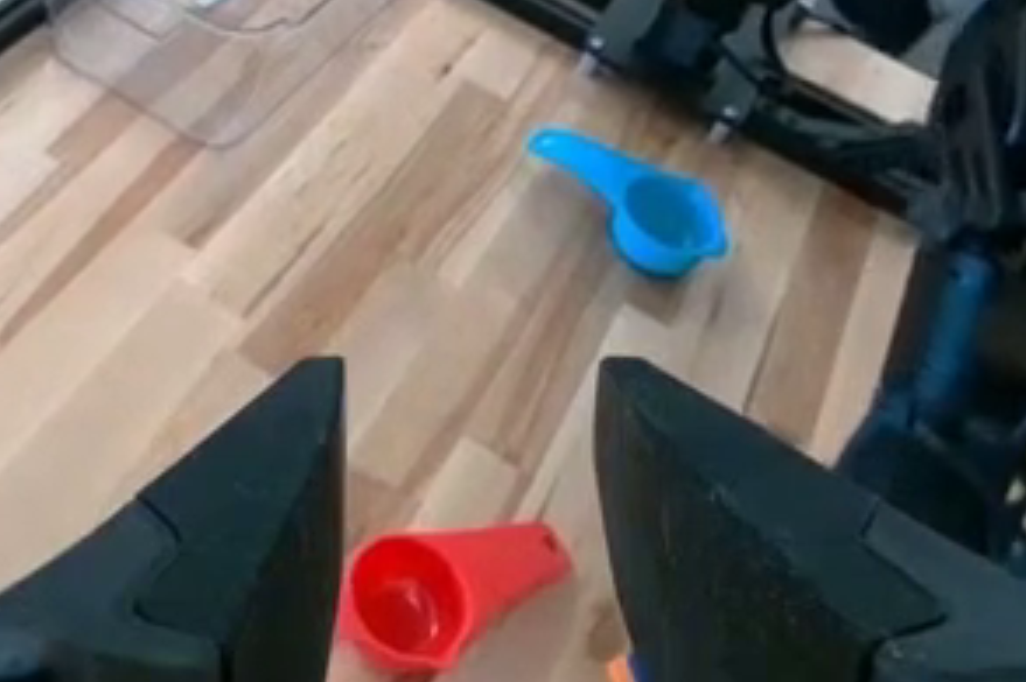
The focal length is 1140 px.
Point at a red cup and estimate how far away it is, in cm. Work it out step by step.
Position in the image: (432, 585)
Opposite edges: (449, 533), (460, 655)
Apparent size = √((460 - 449)² + (655 - 533)²) = 122 px
Physical size ≈ 5.5 cm
Depth = focal length · physical size / apparent size = 1140 · 5.5 / 122 = 51.4 cm
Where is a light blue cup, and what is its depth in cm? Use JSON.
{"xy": [667, 218], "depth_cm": 71.6}
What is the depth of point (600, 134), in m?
0.79
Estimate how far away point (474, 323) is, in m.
0.66
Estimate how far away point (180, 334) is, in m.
0.61
